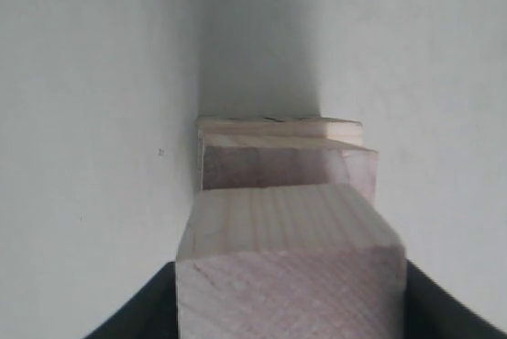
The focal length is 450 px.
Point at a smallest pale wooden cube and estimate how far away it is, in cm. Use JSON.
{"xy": [291, 273], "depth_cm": 9.5}
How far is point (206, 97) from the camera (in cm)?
28.4
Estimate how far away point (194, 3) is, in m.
0.28
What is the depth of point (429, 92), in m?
0.31
